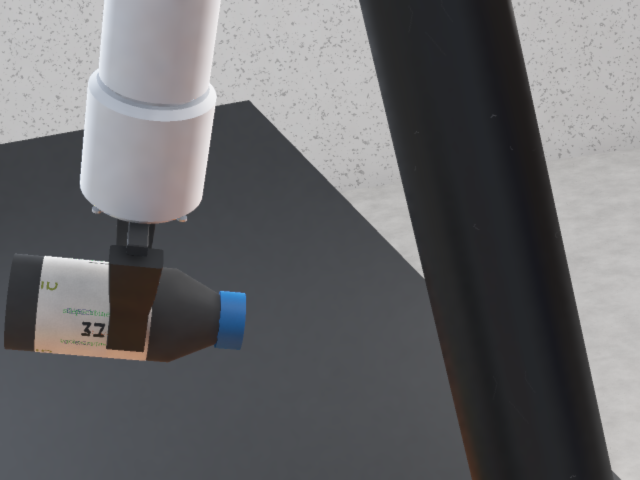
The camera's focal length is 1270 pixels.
The point at x=118, y=247 sits 58.9 centimetres from the camera.
From where the picture was taken, the bottle seen at x=81, y=312 is about 63.1 centimetres away.
The camera is separated from the point at x=465, y=61 by 40.0 centimetres.
The actual distance between the bottle seen at x=81, y=312 and the point at x=465, y=61 is close to 29.8 centimetres.
In camera coordinates, the point at x=302, y=44 has a depth of 374.1 centimetres.
The point at x=185, y=361 has a depth from the camera of 105.0 centimetres.
